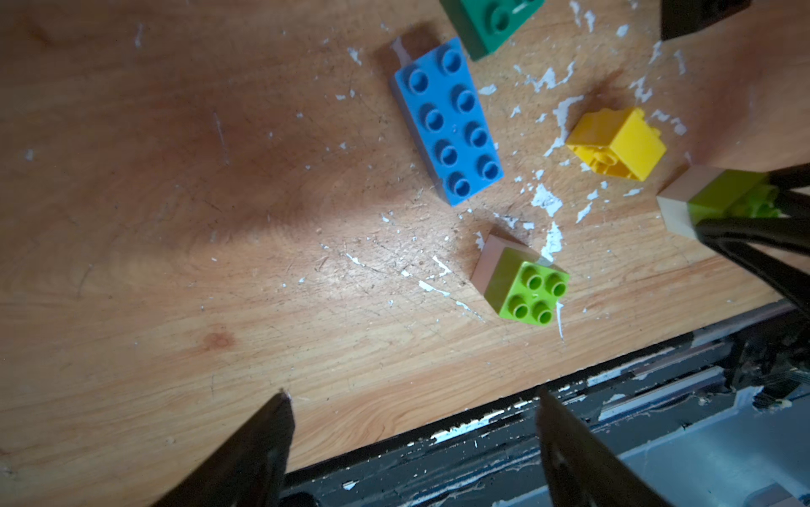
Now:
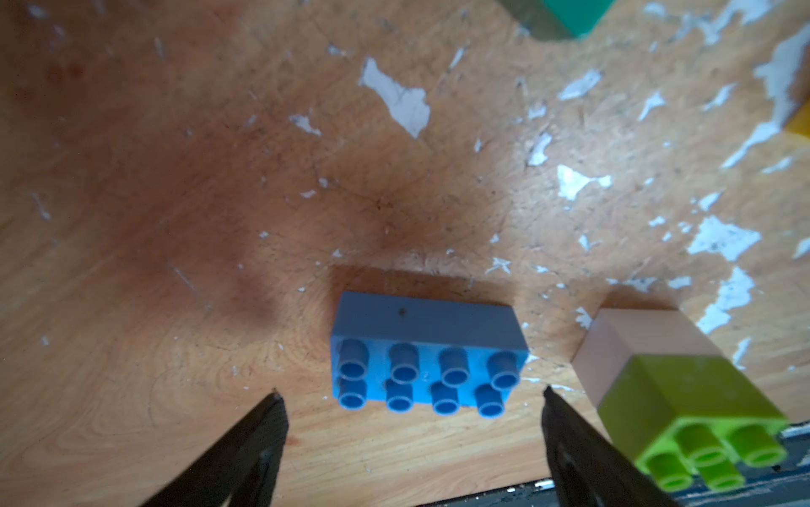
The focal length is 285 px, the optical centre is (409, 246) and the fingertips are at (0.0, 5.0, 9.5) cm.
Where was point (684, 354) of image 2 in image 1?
[532, 257]
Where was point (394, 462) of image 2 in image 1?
[318, 386]
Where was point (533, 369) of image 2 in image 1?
[446, 282]
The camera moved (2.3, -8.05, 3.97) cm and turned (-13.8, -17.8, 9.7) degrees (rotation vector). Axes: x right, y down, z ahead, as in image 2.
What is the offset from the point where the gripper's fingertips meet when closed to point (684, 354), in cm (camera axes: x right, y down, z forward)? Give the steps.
In image 1: (532, 257)
Lens distortion: small
With the camera's turn undone = (532, 257) rotated by (13.8, 17.8, -9.7) degrees = (658, 146)
Disparity in y = 146 - 354 = -208 px
Pixels from centre = 146 - 246 = -100 px
Depth = (focal length * move down - pixels from centre * move ahead) / disparity = (285 * (-8.05) - (-100) * 3.97) / (-208) = (-2294.25 - (-397)) / (-208) = -1897.25 / (-208) = 9.1 cm
Right of the camera = (x - centre x) * depth / focal length = (684 - 409) * 9.1 / 285 = 8.8 cm
Down from the camera = (y - centre y) * depth / focal length = (354 - 246) * 9.1 / 285 = 3.4 cm
Offset = (right, down, depth) - fingertips = (8.8, 3.4, 9.1) - (0.0, 5.0, 9.5) = (8.8, -1.6, -0.4) cm
Between the fingers? no
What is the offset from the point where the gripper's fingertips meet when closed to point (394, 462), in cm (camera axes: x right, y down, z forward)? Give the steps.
In image 1: (318, 386)
Lens distortion: small
With the camera's turn undone = (318, 386) rotated by (13.8, 17.8, -9.7) degrees = (429, 310)
Disparity in y = 310 - 462 = -152 px
Pixels from centre = 310 - 246 = 64 px
Depth = (focal length * move down - pixels from centre * move ahead) / disparity = (285 * (-8.05) - 64 * 3.97) / (-152) = (-2294.25 - 254.08) / (-152) = -2548.33 / (-152) = 16.8 cm
Right of the camera ≈ -0.9 cm
Down from the camera ≈ 12.0 cm
Offset = (right, down, depth) - fingertips = (-0.9, 12.0, 16.8) - (0.0, 5.0, 9.5) = (-0.9, 7.0, 7.3) cm
Between the fingers? no
